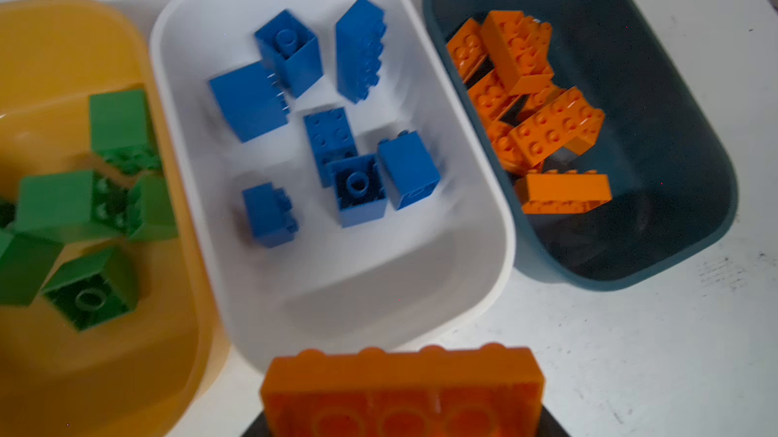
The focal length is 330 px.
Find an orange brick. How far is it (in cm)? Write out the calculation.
Pixel: (402, 413)
Edge pixels: (265, 415), (541, 409)
Size in pixels = √((541 − 265)² + (415 − 409)²) = 276 px
True size ≈ 6.5 cm
Depth = focal length × true size / size in pixels = 330 × 6.5 / 276 = 7.8 cm
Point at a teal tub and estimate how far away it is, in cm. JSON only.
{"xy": [671, 220], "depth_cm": 25.3}
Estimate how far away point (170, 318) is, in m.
0.215
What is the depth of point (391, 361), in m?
0.082
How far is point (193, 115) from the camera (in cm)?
21.0
